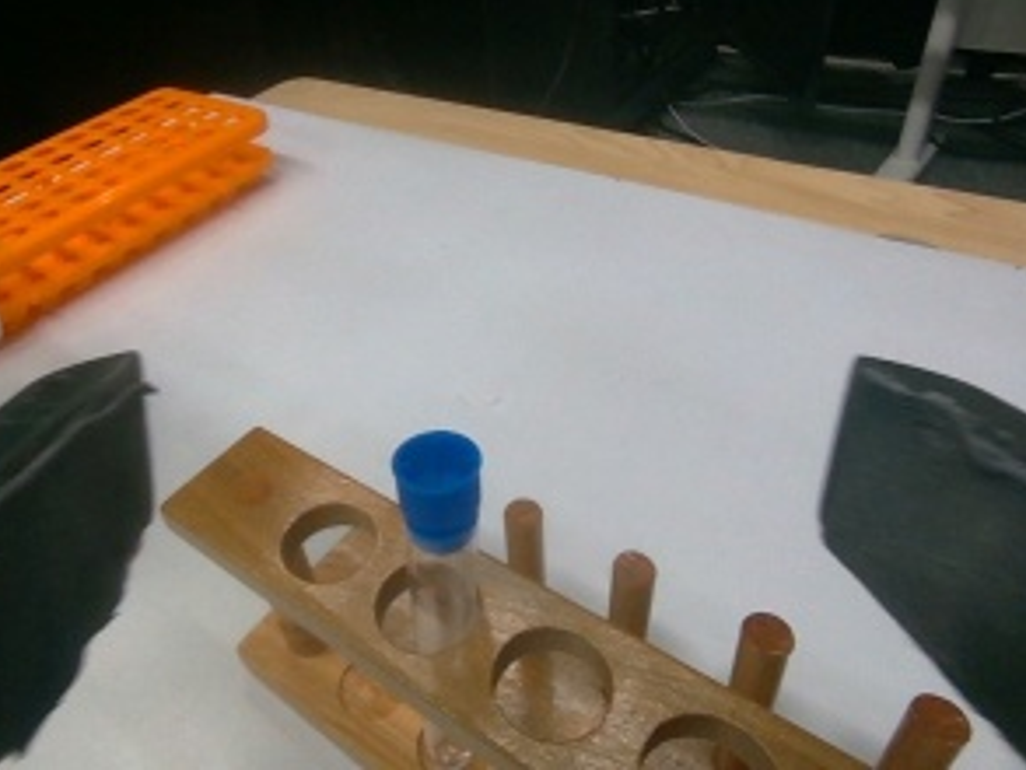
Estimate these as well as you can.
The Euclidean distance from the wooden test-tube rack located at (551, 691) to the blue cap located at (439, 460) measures 6.3 cm.
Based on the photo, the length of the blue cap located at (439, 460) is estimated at 2.2 cm.
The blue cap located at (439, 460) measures 1.4 cm across.
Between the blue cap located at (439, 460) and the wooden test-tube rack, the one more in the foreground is the blue cap.
